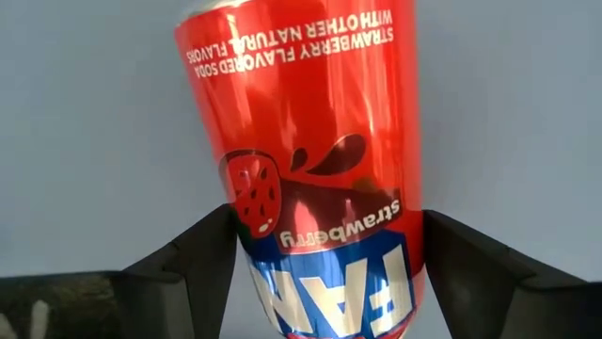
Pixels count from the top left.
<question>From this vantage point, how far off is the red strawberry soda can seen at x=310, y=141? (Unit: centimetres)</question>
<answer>I'd say 7 centimetres.</answer>
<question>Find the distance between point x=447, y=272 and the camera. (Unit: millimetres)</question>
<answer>Around 84 millimetres.</answer>
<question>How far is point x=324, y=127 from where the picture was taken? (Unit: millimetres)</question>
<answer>It's about 72 millimetres away.</answer>
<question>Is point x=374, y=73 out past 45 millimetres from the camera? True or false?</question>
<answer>True.</answer>
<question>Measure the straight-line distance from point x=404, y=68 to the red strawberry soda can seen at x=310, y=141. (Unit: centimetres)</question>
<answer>They're about 3 centimetres apart.</answer>
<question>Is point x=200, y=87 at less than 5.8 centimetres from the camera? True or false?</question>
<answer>False.</answer>
